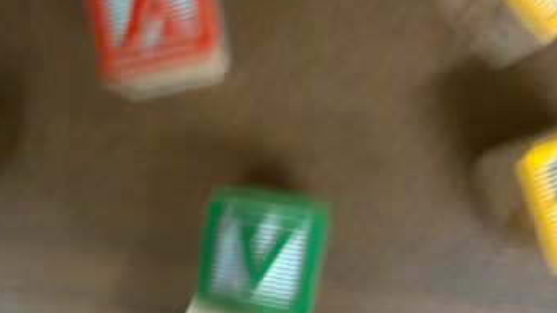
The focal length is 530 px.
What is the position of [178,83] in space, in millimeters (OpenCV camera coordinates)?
(-30, -22, 158)

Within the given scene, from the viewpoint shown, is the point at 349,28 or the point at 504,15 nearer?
the point at 504,15

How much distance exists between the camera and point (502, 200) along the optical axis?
0.488 feet

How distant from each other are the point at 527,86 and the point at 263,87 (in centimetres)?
7.7

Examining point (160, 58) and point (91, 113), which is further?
point (91, 113)

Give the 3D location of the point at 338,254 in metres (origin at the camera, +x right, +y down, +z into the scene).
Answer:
(0.018, 0.030, 0.161)

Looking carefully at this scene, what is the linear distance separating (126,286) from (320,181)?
6.9 centimetres

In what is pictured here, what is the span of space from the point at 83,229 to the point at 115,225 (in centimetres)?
1.1

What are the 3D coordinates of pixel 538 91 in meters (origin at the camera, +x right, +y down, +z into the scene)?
(0.075, -0.018, 0.164)

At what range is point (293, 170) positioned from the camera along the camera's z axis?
6.39 inches

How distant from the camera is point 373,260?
6.35 inches

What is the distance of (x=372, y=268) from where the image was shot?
16.1cm

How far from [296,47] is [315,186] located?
0.04 metres

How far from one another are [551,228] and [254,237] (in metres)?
0.07

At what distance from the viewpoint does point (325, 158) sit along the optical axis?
16.2cm

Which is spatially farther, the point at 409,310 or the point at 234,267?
the point at 409,310

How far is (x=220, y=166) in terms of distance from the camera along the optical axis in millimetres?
162

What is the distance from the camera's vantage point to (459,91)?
0.16 m

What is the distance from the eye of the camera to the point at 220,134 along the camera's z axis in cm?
16.2

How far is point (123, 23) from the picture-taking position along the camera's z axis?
0.13m

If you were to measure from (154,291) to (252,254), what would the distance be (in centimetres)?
4.8
